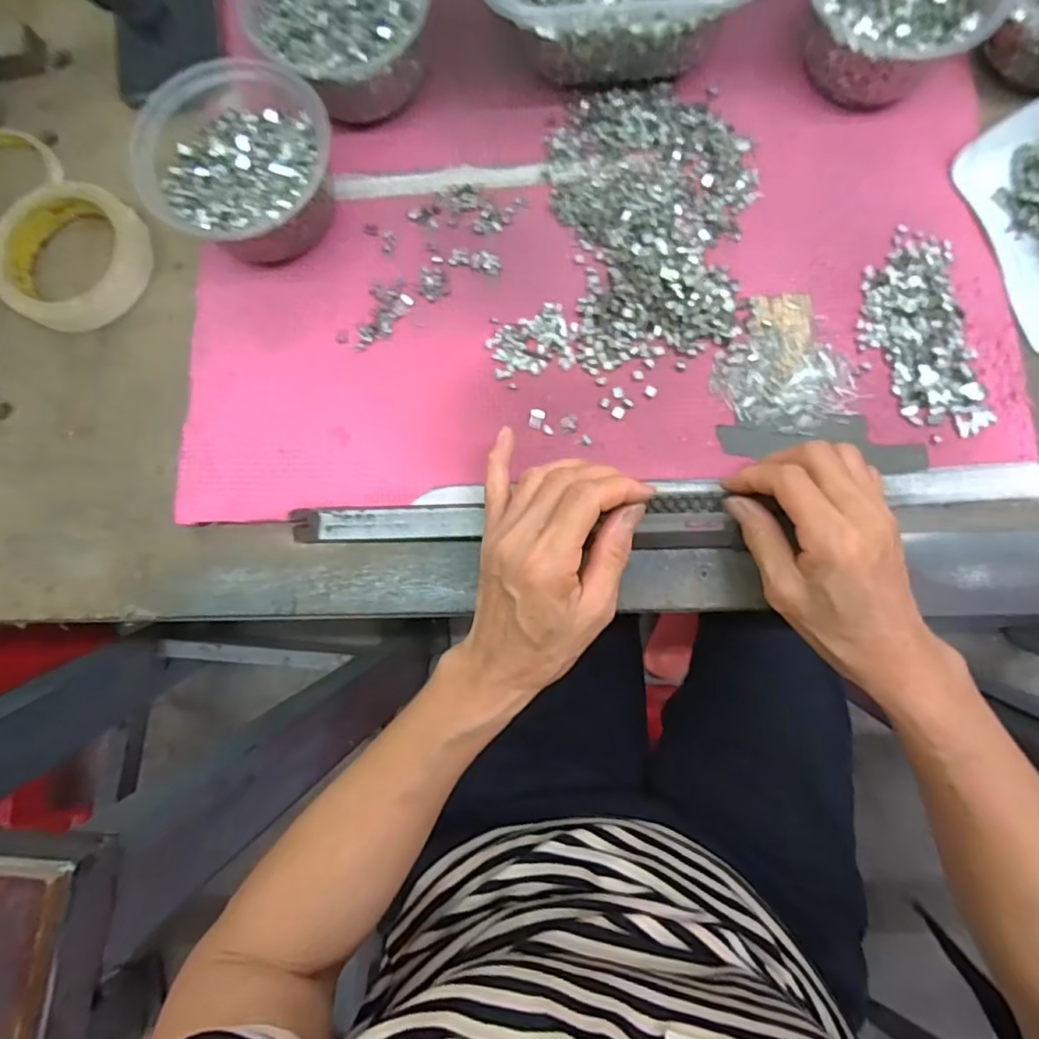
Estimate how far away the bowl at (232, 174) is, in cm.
37.5
